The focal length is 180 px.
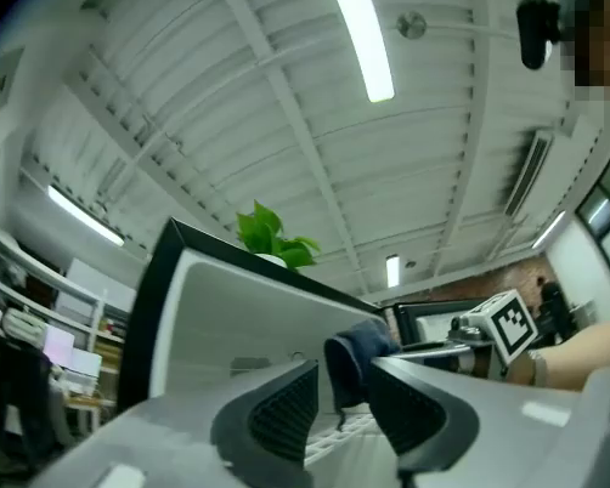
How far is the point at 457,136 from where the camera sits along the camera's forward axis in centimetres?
147.9

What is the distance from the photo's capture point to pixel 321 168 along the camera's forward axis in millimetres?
1727

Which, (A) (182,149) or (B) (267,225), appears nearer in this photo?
(B) (267,225)

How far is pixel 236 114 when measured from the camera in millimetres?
1499

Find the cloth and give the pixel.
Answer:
(351,347)

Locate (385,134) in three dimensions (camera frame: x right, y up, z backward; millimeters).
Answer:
(754, 1121, -1601)

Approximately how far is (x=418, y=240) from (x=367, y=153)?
6.469ft

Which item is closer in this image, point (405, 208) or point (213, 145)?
point (213, 145)

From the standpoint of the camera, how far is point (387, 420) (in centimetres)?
6.8

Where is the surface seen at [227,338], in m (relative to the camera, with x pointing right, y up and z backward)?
(-0.148, -0.169, -0.310)

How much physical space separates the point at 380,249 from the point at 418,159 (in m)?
1.702

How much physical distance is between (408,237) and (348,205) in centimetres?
133.8

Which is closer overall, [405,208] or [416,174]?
[416,174]

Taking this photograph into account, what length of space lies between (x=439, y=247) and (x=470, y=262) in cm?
123.6

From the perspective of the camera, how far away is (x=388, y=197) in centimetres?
221.3

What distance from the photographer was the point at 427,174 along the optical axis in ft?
6.242

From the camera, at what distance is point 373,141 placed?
5.498ft

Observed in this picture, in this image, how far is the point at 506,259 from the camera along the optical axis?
2733 millimetres
